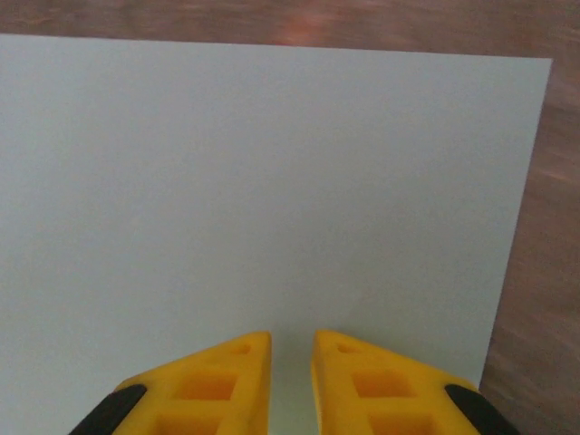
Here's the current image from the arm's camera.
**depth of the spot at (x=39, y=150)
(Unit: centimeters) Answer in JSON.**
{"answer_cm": 13.2}

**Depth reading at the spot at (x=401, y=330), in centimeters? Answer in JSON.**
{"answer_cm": 8.8}

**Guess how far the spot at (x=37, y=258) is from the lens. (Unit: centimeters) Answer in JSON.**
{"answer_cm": 13.0}

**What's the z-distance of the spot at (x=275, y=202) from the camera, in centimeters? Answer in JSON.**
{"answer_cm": 10.1}

